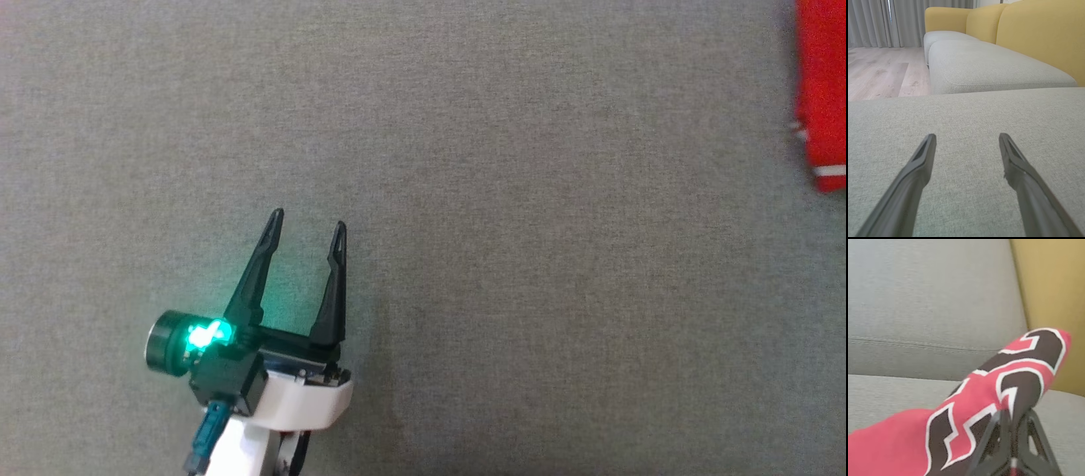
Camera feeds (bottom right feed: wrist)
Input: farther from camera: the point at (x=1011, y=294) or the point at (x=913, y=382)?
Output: Farther: the point at (x=1011, y=294)
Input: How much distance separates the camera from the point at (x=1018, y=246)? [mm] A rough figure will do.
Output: Roughly 780 mm.
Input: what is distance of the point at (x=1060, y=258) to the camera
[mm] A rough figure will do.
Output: Looks like 464 mm.
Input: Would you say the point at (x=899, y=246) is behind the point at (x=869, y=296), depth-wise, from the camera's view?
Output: yes
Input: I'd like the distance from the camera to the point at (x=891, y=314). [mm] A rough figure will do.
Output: It's about 509 mm away.
